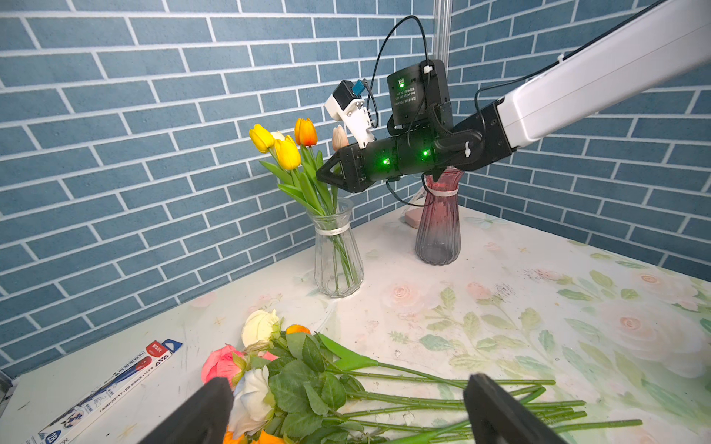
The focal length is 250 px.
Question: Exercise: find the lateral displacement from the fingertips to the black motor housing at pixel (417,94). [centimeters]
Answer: 8.8 right

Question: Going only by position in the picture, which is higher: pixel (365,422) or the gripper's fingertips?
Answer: the gripper's fingertips

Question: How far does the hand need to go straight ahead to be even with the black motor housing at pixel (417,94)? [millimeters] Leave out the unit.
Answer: 294

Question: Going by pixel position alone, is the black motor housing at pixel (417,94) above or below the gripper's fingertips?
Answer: above

